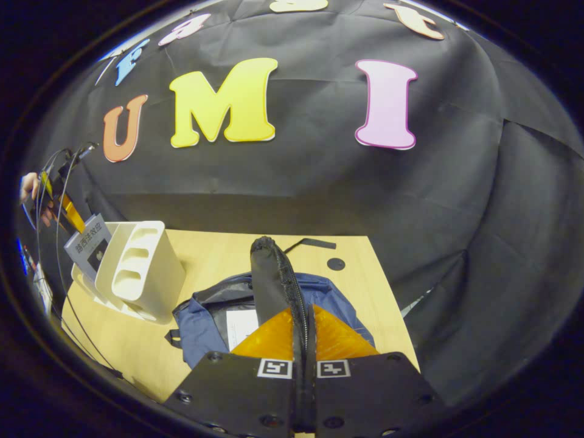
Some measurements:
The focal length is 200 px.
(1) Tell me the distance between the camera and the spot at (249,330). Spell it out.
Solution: thirty-five centimetres
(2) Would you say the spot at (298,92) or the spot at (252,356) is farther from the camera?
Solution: the spot at (298,92)
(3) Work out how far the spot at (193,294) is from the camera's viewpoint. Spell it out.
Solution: thirty-nine centimetres
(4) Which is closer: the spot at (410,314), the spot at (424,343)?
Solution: the spot at (424,343)
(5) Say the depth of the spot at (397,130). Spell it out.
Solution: forty-four centimetres
